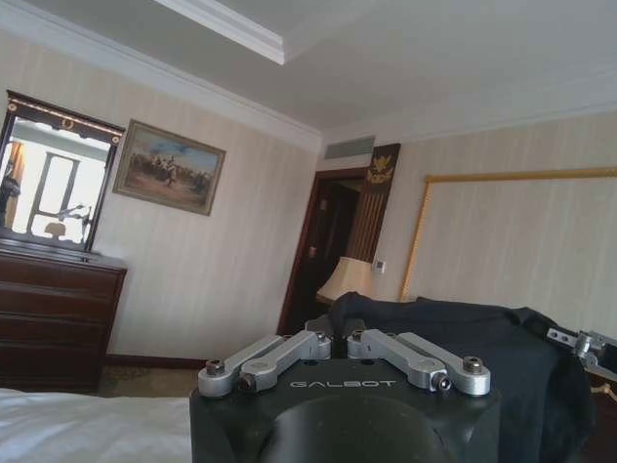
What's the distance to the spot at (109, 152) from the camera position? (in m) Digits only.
2.99
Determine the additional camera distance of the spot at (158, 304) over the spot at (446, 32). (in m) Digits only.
1.41
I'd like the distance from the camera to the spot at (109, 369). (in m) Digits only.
3.05
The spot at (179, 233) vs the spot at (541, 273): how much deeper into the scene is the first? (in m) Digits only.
1.48
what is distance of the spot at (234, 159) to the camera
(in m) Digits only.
3.55
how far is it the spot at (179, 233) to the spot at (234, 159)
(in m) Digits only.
0.84
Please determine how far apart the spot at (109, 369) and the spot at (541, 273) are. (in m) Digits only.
3.11
